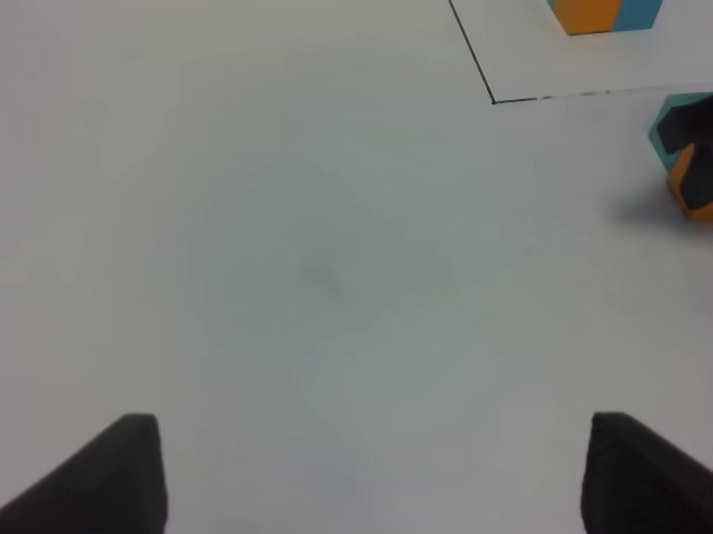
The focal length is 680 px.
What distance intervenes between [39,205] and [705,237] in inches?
17.74

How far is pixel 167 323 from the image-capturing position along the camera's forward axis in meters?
0.41

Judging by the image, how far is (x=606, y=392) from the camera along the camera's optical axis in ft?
1.27

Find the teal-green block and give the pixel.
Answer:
[662,138]

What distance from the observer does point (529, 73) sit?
0.56 m

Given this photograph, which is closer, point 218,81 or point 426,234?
point 426,234

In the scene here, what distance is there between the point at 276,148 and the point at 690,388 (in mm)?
316

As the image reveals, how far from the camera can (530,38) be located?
58.3 cm

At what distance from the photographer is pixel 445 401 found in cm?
38.5

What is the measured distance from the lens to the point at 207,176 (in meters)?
0.49

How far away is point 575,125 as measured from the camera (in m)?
0.52

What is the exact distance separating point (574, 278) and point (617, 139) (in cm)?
13.9

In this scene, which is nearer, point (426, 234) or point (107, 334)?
point (107, 334)

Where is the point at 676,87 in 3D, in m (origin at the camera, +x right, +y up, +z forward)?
(0.256, 0.140, 0.545)

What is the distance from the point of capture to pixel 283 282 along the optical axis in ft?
1.42

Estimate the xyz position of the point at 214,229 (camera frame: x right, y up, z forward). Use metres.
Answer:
(-0.095, 0.023, 0.458)

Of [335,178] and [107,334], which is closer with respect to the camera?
[107,334]

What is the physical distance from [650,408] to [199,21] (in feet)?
1.54
